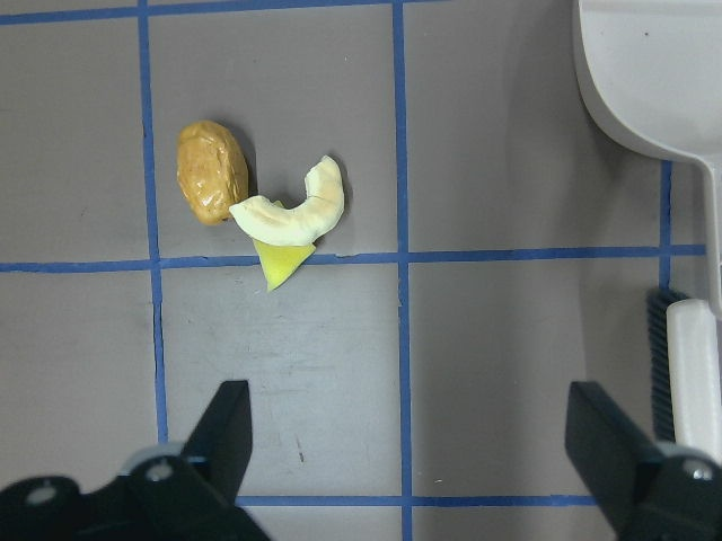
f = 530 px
> Measure how far point (457, 352) and the dustpan at (646, 70) are from each other. Measure in metres. No need to be exact. Tell me briefly.
I get 0.31 m.
> What's the camera depth reading for point (120, 121)? Measure in metres. No need to be exact. Tell me briefly.
0.50 m.
> Out of point (148, 88) and point (648, 515), which is closer in? Tell me briefly.
The nearer one is point (648, 515).
> Point (530, 442) from point (120, 121), distance? Measure in metres. No need to be exact. Tell me briefly.
roughly 0.50 m
> Quick one: depth of the dustpan at (646, 70)? Measure in metres. No need to be exact. Tell me briefly.
Roughly 0.47 m from the viewpoint.
> camera to point (457, 352) distance pls
Measure in metres. No need to be exact. Tell me briefly.
It's roughly 0.50 m from the lens.
> Length of the straight line joining point (148, 88) and point (245, 278)? Measure in metres. No need to be exact. Tell me briefly.
Around 0.20 m.
> What's the distance between point (648, 515) and point (67, 315)? Measure in metres. No need to be exact. Tell me briefly.
Roughly 0.54 m.
